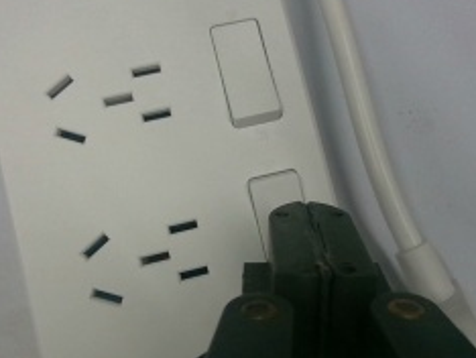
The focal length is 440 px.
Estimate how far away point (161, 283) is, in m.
0.116
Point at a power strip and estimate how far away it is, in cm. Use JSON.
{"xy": [151, 106], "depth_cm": 11.8}
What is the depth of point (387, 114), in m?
0.148
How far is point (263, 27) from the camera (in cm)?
12.2
